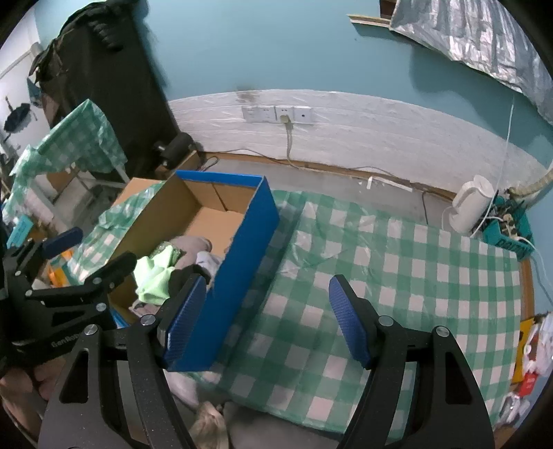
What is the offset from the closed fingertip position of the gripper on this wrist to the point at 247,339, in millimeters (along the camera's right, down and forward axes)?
(-31, 136, 154)

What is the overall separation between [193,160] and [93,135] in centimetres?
63.8

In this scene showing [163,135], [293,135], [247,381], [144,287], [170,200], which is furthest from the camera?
[163,135]

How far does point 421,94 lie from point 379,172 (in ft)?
1.43

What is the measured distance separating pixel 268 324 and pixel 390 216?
0.30m

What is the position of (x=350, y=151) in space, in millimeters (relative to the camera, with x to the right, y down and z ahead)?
(372, -322, 867)

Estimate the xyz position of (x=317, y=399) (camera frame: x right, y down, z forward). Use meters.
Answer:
(0.070, 0.245, 0.217)

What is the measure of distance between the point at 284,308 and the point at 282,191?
244 millimetres

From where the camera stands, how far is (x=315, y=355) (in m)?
0.27

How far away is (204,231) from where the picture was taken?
0.44m

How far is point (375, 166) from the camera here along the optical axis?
869 millimetres

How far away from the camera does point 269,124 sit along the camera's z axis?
922mm

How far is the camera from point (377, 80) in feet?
1.83

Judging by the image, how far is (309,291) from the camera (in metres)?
0.32

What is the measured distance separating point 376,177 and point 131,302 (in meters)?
1.04

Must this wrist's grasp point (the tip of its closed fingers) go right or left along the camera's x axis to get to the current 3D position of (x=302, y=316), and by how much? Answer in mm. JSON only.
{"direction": "right", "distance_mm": 53}

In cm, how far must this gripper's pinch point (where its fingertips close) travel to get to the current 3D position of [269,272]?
22.4

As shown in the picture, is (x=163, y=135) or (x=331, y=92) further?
(x=163, y=135)

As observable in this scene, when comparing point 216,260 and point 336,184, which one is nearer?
point 216,260

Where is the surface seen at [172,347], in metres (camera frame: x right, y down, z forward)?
(-0.037, 0.048, 0.067)

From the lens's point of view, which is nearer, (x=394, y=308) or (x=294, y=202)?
(x=394, y=308)

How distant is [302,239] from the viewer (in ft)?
1.21

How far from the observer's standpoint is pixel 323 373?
246 millimetres

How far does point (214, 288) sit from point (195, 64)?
100.8 cm

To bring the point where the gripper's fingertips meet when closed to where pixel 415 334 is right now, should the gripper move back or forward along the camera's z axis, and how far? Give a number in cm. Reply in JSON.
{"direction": "back", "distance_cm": 6.3}

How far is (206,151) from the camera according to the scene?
1.25m

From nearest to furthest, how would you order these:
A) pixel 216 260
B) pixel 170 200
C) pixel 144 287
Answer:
pixel 144 287 → pixel 216 260 → pixel 170 200
